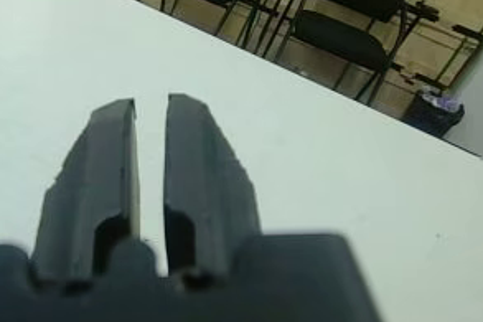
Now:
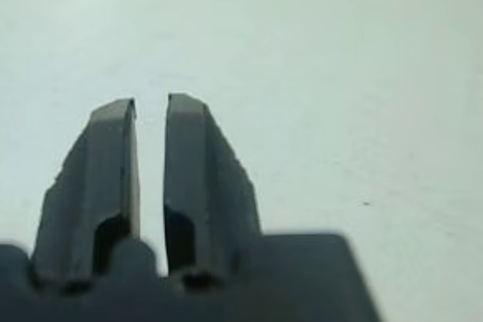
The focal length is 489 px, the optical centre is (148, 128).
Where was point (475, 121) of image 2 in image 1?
[265, 182]
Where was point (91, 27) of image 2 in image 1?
out of view
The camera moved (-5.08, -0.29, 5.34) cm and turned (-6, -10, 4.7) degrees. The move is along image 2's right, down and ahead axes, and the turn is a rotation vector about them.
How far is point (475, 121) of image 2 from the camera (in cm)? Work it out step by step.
Match in image 1: (265, 182)
Lens distortion: small
Corrected for the turn = (265, 182) rotated by (6, 10, -4.7) degrees = (361, 118)
Shift in x = 361 - 475 = -114 px
Pixels from centre = 361 - 148 = 213 px
Depth = (focal length * move right - pixels from centre * move ahead) / shift = (489 * (-5.08) - 213 * 5.34) / (-114) = (-2484.12 - 1137.42) / (-114) = -3621.54 / (-114) = 31.8 cm
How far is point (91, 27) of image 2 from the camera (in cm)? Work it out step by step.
Match in image 1: out of view, so can't triangulate
Estimated depth: about 34.5 cm
